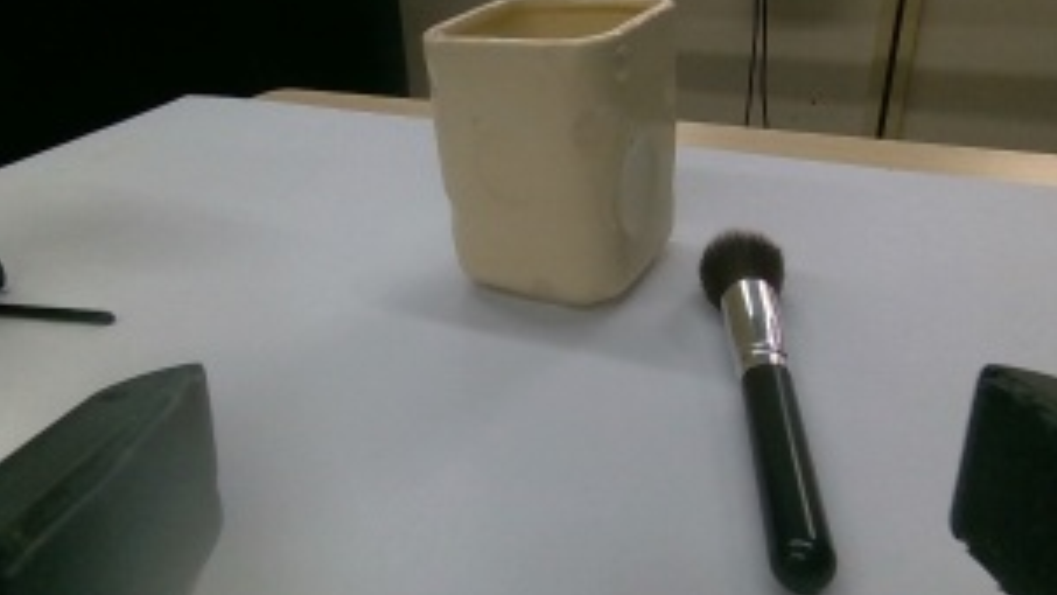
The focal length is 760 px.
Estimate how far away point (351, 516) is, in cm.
23.5
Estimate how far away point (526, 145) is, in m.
0.280
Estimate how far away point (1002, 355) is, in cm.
26.4
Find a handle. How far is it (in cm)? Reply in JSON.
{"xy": [799, 547], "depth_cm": 18.9}
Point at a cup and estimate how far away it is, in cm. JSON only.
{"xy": [554, 61], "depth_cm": 25.7}
